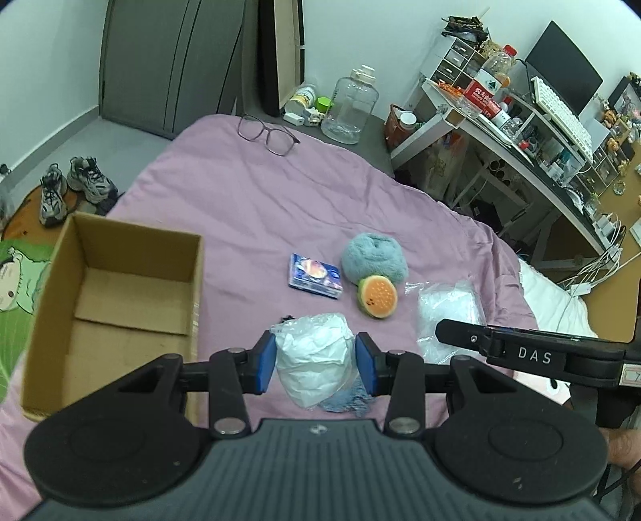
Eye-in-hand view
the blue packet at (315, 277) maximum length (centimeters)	7.3
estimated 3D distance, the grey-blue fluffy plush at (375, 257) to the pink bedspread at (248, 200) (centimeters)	21.7
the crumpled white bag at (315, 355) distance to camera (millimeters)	129
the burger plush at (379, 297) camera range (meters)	0.394
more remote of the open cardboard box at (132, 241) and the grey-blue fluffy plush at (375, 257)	grey-blue fluffy plush
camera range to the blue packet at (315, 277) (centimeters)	39.9
